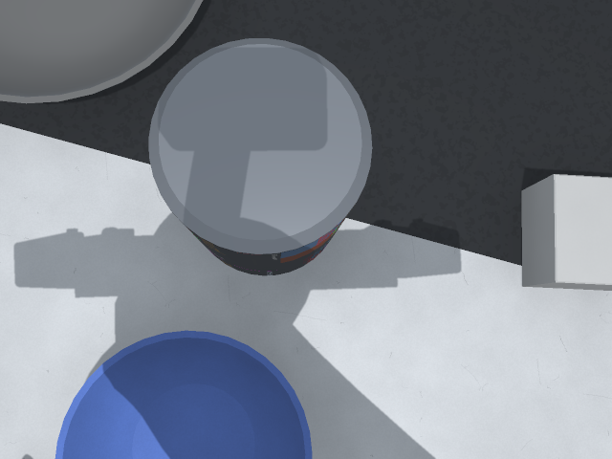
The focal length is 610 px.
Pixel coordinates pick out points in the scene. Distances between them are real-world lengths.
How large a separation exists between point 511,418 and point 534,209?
10.3cm

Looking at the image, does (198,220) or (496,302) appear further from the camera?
(496,302)

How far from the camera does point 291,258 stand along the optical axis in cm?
22.9

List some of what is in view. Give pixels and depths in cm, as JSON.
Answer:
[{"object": "bowl", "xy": [185, 404], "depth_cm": 28.9}, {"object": "can", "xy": [260, 152], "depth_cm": 19.9}, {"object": "block", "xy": [593, 233], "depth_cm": 27.4}]

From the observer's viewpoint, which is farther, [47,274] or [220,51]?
[47,274]

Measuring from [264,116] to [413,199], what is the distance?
0.437ft

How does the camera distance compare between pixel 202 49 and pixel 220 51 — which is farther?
pixel 202 49

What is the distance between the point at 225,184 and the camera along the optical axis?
197mm

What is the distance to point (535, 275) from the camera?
0.961ft

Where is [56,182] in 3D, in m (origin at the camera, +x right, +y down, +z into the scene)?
(-0.123, -0.023, 0.305)

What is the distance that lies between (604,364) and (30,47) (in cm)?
33.0

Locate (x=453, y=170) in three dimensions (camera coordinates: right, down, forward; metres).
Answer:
(0.077, -0.031, 0.316)

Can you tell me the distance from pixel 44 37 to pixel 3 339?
0.151 m

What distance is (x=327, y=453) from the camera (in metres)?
0.292

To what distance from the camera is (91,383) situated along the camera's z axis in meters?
0.262

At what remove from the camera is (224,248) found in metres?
0.199

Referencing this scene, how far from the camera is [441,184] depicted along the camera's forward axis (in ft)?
1.032

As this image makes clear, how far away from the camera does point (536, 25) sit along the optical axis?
1.082ft
